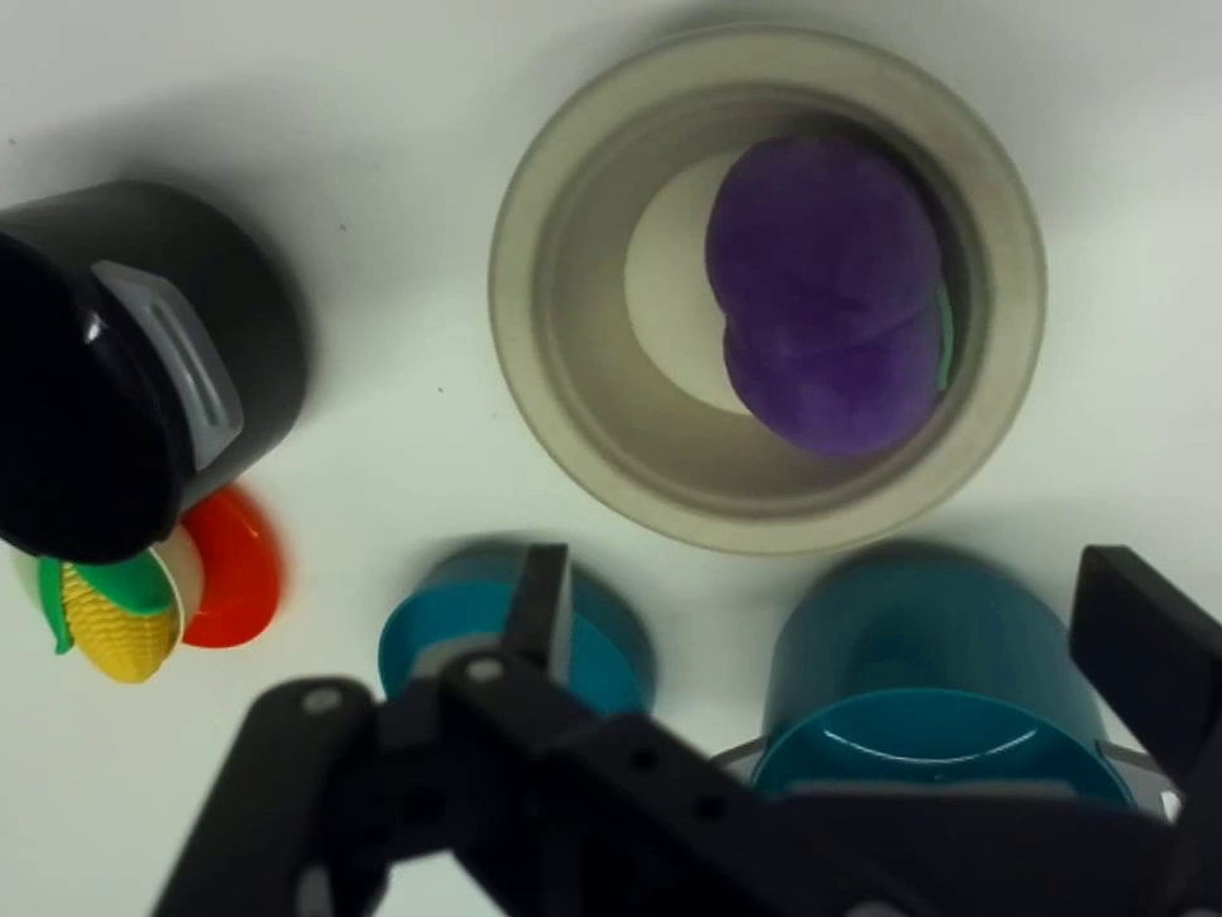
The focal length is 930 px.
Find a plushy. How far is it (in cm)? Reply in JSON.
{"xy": [826, 293], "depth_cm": 22.1}
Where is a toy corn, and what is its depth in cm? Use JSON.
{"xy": [121, 624], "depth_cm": 37.0}
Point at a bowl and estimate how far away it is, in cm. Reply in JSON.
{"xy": [578, 306], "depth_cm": 29.4}
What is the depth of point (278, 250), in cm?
33.6
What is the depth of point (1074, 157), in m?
0.263
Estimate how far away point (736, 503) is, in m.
0.295
